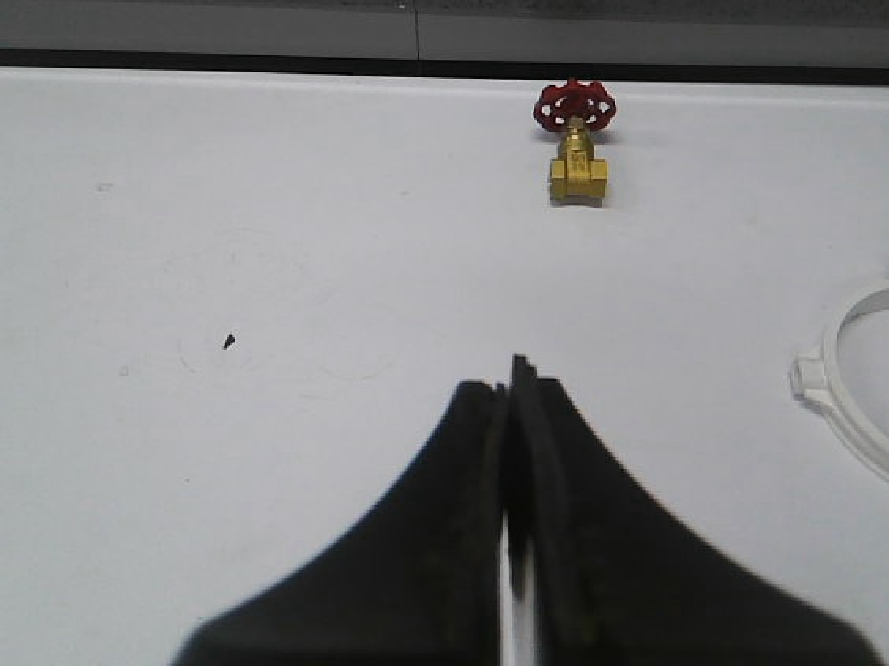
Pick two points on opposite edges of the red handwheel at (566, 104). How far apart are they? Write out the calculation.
True size ≈ 5.0 cm
Opposite edges: (534, 106), (613, 103)
Size in pixels = √((613 − 534)² + (106 − 103)²) = 79 px
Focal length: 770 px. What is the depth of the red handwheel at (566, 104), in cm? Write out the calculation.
Depth = focal length × true size / size in pixels = 770 × 5.0 / 79 = 48.7 cm
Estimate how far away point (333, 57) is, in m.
0.554
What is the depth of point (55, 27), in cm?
53.3
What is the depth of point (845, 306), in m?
0.407
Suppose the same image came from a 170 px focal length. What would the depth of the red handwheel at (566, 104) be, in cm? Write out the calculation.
Depth = focal length × true size / size in pixels = 170 × 5.0 / 79 = 10.8 cm
